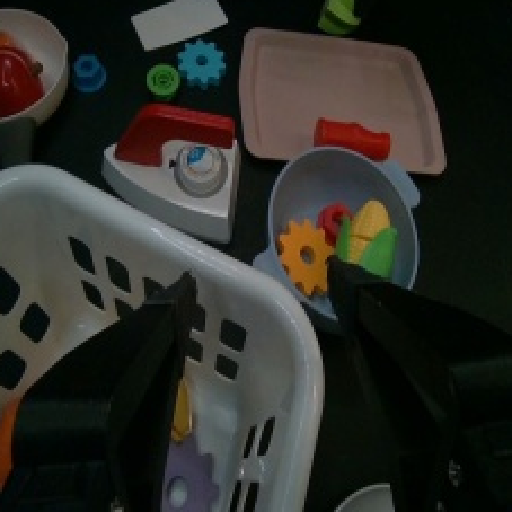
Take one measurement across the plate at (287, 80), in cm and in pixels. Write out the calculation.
Actual span ≈ 24.3 cm
Edge pixels: (240, 91), (433, 109)
Apparent span = √((433 − 240)² + (109 − 91)²) = 194 px
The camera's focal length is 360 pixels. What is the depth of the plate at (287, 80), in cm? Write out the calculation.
Depth = focal length × actual span / apparent span = 360 × 24.3 / 194 = 45.1 cm
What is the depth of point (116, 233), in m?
0.21
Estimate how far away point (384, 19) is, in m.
0.52
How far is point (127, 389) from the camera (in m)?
0.07
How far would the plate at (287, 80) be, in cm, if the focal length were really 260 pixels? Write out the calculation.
Depth = focal length × actual span / apparent span = 260 × 24.3 / 194 = 32.6 cm
